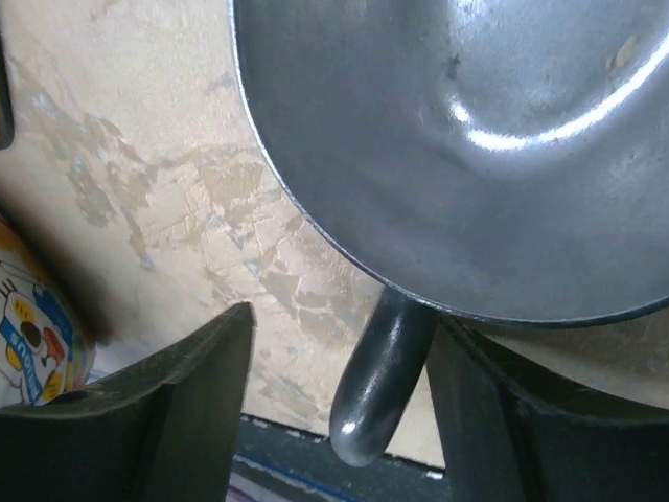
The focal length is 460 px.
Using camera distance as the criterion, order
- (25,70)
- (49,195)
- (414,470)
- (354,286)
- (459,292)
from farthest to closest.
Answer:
(49,195), (25,70), (354,286), (414,470), (459,292)

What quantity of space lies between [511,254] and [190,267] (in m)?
0.20

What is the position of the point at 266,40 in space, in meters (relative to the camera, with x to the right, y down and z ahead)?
(-0.012, -0.036, 0.079)

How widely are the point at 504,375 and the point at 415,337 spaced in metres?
0.03

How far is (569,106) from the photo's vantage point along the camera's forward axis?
9.0 centimetres

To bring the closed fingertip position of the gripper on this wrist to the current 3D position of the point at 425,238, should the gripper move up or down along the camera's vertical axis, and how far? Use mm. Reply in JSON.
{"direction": "up", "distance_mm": 31}

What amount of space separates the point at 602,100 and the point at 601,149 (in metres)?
0.01

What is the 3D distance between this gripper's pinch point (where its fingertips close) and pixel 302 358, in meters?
0.09

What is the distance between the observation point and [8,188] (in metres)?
0.38

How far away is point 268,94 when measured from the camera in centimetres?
8.2

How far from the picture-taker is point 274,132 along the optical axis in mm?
84

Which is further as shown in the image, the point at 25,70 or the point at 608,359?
the point at 25,70

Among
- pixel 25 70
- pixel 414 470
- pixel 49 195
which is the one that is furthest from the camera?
pixel 49 195

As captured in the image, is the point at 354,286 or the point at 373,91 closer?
the point at 373,91

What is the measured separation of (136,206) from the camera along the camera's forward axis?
242 millimetres

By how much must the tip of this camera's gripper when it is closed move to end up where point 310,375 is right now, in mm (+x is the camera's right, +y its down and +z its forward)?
(-12, 37, 88)

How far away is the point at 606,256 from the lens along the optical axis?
7.0 cm

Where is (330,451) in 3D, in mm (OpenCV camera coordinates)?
(-2, 123, 277)

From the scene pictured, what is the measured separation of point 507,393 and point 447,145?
0.05 m

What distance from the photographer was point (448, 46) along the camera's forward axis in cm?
9.7

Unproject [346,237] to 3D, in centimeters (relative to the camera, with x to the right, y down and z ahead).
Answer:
(0.2, -0.2, 8.8)

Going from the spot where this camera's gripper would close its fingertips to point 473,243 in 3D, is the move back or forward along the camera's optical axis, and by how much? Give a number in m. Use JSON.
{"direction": "back", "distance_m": 0.062}

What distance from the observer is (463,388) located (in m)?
0.08

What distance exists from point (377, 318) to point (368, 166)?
4.5 cm

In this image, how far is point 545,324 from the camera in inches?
2.75

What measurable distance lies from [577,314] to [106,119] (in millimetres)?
209

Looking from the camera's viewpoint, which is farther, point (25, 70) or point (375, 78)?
point (25, 70)
